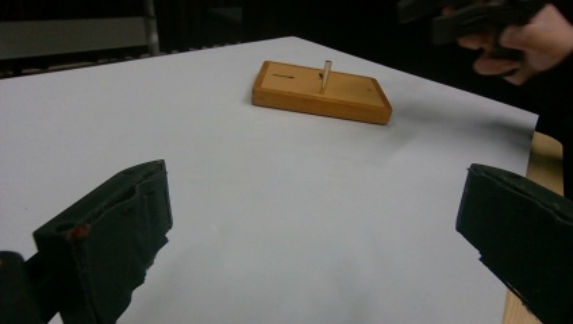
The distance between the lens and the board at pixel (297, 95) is 34 cm.
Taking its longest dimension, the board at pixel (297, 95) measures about 16 cm.
